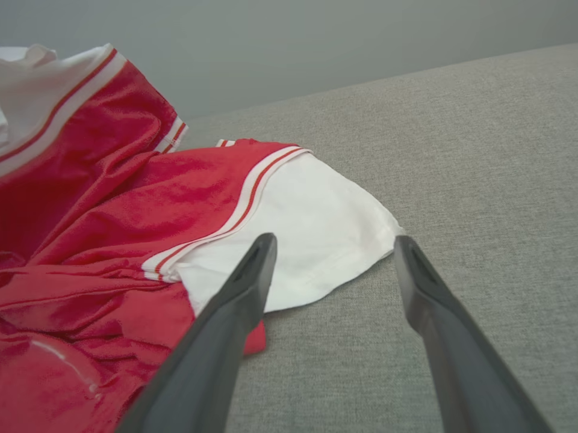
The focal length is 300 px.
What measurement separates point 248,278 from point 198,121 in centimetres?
37.4

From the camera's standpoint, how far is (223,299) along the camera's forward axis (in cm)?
7.9

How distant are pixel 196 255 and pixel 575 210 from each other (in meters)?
0.23

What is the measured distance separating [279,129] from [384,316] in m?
0.23

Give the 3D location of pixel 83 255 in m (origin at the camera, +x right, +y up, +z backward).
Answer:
(-0.128, -0.024, -0.199)

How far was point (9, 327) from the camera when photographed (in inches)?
7.06

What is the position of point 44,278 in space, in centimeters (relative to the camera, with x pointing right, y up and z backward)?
(-13.9, -3.6, -18.1)

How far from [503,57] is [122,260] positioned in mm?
430

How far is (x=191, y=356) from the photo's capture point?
64 millimetres

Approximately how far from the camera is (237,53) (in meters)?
0.57

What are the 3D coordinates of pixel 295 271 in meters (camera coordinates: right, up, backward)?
(0.004, -0.034, -0.182)

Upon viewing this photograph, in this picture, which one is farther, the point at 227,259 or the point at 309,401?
the point at 227,259

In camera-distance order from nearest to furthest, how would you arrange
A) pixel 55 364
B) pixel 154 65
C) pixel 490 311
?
1. pixel 490 311
2. pixel 55 364
3. pixel 154 65

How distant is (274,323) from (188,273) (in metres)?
0.06

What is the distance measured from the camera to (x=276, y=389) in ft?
0.49

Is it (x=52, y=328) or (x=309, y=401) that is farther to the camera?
(x=52, y=328)

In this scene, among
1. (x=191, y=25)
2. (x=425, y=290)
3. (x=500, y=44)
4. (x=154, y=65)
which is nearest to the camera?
(x=425, y=290)

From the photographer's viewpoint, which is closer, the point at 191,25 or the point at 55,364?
the point at 55,364

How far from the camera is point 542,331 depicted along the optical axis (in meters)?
0.12

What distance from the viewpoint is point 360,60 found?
1.707 ft

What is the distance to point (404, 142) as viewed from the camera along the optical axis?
23.9cm

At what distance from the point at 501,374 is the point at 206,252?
16.7cm

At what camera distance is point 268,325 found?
0.563ft
